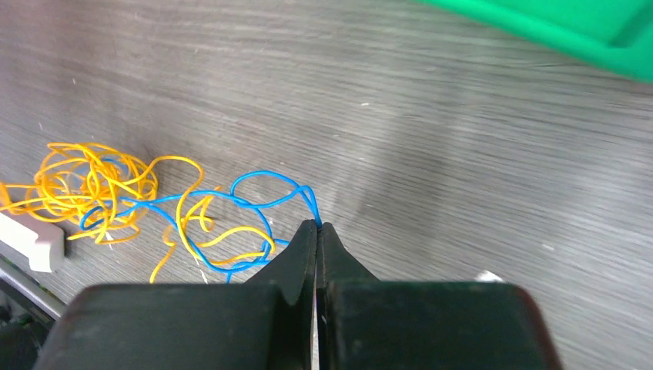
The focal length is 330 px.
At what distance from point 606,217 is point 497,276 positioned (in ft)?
0.150

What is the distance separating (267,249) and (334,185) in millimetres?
60

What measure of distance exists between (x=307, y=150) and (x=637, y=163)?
13.4cm

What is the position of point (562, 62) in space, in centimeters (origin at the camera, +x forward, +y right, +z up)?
(12.2, 8.9, 4.7)

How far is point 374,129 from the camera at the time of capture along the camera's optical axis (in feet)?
0.520

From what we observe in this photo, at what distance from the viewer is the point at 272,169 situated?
18.9cm

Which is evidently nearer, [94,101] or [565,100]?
[565,100]

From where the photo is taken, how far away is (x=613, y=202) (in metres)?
0.123

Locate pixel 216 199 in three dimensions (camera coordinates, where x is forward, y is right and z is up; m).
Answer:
(0.211, -0.067, -0.006)

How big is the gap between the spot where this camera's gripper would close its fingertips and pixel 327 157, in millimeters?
41

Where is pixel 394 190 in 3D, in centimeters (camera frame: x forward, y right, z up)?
(15.9, 3.4, 0.0)

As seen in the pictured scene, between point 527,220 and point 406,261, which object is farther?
point 406,261

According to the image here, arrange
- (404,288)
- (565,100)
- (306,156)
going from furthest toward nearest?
(306,156), (565,100), (404,288)

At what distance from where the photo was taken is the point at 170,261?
0.797 feet

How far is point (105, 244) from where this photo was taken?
278 millimetres

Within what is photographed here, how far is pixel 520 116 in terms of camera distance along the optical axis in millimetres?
131

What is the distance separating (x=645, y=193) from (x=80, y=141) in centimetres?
34.9

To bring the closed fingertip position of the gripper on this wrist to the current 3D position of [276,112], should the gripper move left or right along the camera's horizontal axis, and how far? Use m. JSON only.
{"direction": "left", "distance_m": 0.022}

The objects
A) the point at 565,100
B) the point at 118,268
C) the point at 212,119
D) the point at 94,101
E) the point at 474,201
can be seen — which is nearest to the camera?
the point at 565,100

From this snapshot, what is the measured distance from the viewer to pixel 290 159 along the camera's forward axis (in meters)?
0.182

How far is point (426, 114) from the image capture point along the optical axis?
5.78 inches

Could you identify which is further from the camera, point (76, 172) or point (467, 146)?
point (76, 172)

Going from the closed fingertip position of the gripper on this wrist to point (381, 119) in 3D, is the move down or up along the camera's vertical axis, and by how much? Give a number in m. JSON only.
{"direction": "up", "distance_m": 0.051}

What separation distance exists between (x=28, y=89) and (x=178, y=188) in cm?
19.3

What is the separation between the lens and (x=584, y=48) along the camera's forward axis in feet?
0.309

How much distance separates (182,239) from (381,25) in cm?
17.7

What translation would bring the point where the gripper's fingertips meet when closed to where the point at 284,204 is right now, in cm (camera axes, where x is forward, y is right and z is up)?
(3.9, -1.8, 0.9)
